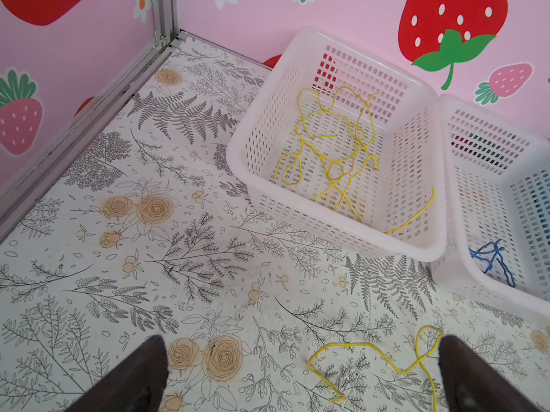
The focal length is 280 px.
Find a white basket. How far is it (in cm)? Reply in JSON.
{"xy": [321, 63], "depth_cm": 51.8}
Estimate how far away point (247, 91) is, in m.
0.51
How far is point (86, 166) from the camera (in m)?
0.35
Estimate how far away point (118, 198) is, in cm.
33.9
